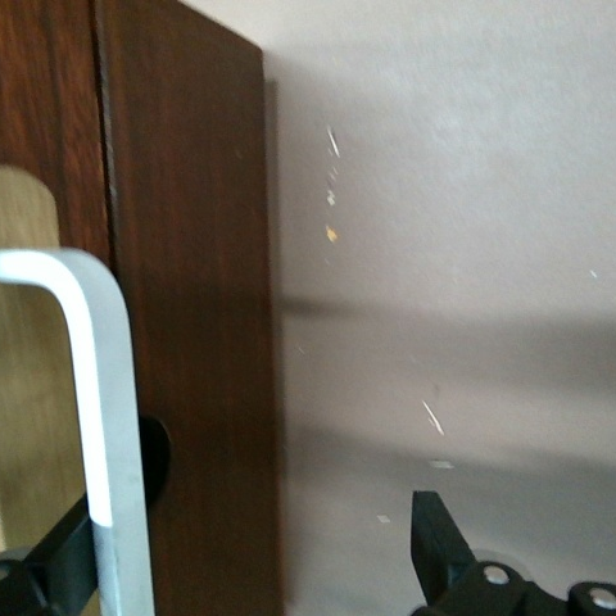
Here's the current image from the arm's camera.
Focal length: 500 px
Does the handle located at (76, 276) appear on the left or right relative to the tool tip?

left

